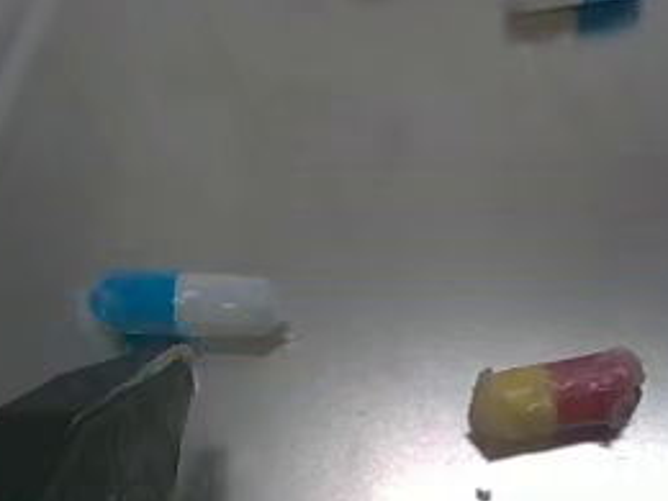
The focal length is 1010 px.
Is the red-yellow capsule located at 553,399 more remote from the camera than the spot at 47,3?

No.

